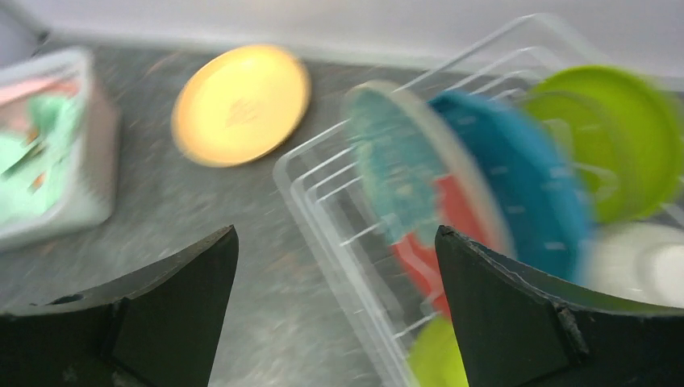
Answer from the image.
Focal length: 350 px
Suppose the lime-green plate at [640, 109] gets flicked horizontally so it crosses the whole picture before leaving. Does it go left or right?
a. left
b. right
a.
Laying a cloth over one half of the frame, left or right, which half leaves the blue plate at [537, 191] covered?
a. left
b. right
b.
